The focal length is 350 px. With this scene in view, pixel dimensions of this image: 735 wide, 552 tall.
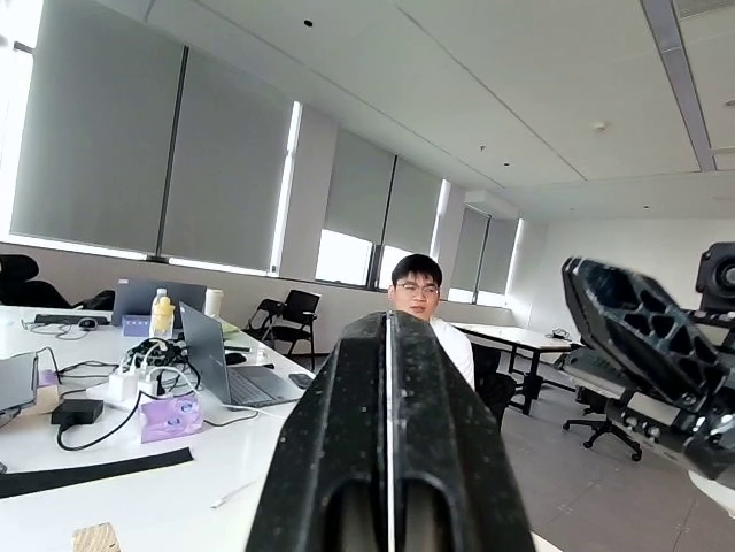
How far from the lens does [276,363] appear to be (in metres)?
1.352

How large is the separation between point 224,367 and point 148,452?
253 millimetres

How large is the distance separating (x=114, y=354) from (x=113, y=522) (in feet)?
2.699

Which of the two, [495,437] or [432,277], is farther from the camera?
[432,277]

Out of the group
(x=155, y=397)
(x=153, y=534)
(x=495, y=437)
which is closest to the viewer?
(x=495, y=437)

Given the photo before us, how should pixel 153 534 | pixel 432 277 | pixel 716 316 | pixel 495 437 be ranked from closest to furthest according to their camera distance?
pixel 495 437 < pixel 716 316 < pixel 153 534 < pixel 432 277

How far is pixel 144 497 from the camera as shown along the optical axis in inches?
21.96

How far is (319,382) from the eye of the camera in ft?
0.217

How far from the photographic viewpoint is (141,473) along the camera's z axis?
61.4 centimetres

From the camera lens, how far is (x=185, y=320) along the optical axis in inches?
41.31

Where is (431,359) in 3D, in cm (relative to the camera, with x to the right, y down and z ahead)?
(1.0, 1.2, 6.9)

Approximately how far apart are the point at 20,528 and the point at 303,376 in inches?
32.90

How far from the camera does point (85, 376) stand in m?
0.936

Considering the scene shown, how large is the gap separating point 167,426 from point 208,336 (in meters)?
0.262

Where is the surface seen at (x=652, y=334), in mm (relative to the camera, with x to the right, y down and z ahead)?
(103, 13, 133)

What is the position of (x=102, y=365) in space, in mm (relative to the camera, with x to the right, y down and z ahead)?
(-828, 198, 1044)

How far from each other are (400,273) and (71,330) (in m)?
1.258

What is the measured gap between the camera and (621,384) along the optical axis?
0.152 m

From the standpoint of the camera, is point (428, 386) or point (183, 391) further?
point (183, 391)

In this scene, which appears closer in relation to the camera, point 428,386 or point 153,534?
point 428,386

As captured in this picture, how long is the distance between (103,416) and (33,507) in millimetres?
297

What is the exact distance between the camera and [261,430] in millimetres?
831

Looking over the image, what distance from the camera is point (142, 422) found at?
709mm
